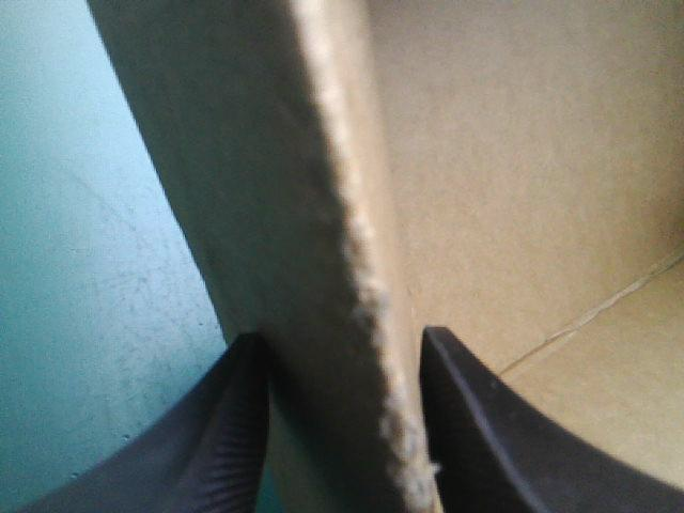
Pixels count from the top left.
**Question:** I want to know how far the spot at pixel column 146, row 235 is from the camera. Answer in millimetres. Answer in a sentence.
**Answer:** In this image, the depth of the spot at pixel column 146, row 235 is roughly 348 millimetres.

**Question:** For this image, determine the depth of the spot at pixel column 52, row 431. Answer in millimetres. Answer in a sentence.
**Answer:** The z-distance from the camera to the spot at pixel column 52, row 431 is 282 millimetres.

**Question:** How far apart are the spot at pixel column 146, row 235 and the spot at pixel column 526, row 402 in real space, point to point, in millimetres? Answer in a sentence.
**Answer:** distance from the spot at pixel column 146, row 235 to the spot at pixel column 526, row 402 is roughly 306 millimetres

